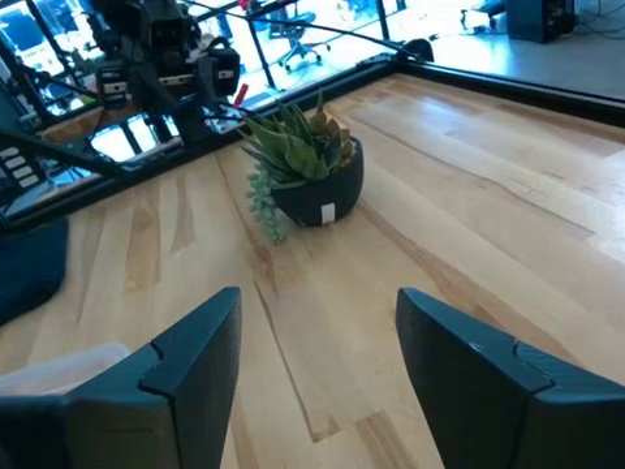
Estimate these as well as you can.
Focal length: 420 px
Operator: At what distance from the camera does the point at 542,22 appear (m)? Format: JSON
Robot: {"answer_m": 3.378}
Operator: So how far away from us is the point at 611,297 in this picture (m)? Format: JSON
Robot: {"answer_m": 0.257}
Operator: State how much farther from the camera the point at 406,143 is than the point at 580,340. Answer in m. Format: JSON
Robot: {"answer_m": 0.267}
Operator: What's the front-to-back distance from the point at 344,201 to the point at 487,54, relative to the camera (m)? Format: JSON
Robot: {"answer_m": 3.203}
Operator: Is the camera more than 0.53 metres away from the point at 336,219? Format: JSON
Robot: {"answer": false}
